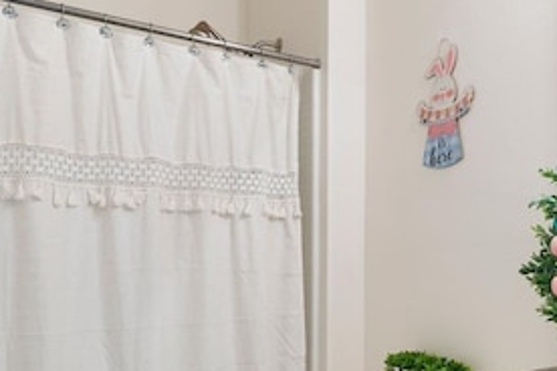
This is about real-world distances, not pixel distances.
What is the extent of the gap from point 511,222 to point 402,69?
744mm

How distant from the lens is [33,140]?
188 cm

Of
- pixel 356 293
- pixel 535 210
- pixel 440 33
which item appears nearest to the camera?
pixel 535 210

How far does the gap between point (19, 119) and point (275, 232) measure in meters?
0.80

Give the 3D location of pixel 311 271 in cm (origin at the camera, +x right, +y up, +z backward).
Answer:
(13, -32, -217)

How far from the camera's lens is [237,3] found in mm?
2946

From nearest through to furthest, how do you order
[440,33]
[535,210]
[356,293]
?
[535,210] < [440,33] < [356,293]

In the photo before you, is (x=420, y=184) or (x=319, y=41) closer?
(x=420, y=184)

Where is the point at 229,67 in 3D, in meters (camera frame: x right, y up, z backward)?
(-0.14, 0.39, -2.13)

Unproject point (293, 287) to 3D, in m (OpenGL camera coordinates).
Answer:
(0.06, -0.37, -2.10)

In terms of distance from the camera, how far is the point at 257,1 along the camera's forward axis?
281 centimetres

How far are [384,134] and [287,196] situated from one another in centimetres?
41

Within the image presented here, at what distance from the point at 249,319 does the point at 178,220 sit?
40cm

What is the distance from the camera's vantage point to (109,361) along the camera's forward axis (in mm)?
1880

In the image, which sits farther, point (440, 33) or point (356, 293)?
point (356, 293)

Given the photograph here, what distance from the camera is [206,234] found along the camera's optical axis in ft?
6.63

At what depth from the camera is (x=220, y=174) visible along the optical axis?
6.77 feet

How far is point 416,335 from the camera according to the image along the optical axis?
5.92 feet

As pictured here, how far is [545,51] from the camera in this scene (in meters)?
1.40

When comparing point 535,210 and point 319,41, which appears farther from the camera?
point 319,41

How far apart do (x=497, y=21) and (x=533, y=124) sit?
1.09 feet

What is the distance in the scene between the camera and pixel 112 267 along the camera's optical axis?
75.5 inches

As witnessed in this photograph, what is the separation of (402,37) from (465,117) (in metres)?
0.47
